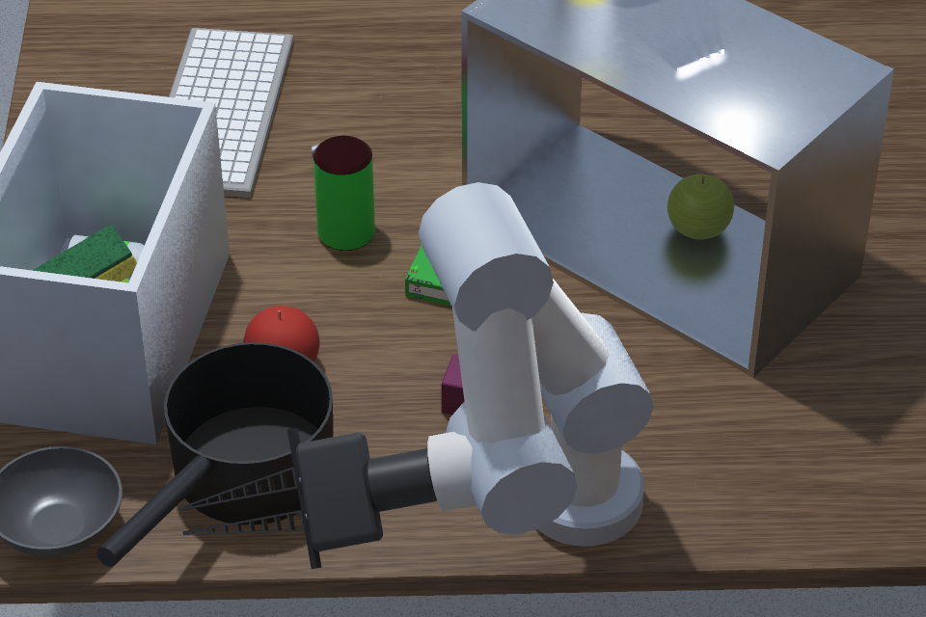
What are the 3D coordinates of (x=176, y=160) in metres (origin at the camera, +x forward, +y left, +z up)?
(2.560, 0.314, 0.162)

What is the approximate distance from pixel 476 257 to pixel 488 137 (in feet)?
2.064

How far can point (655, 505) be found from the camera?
7.823 ft

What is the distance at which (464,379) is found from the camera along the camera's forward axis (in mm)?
2120

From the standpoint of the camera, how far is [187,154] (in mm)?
2444

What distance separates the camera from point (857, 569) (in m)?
2.325

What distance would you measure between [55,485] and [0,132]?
200.8 centimetres

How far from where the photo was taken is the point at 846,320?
2.580 metres

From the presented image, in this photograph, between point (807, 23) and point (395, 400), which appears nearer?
point (395, 400)

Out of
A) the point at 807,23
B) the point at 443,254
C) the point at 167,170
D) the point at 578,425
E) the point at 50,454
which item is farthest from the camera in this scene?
the point at 807,23

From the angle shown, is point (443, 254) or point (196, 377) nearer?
point (443, 254)

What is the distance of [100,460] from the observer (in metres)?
2.370

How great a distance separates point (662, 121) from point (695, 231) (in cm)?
24.4

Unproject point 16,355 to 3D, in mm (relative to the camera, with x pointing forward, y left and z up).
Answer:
(2391, 456, -48)

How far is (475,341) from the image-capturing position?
209.3 cm

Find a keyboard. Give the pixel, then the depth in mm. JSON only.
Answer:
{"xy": [236, 93], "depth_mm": 2843}

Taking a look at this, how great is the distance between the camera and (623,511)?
2333 millimetres

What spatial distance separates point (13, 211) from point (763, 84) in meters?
0.800
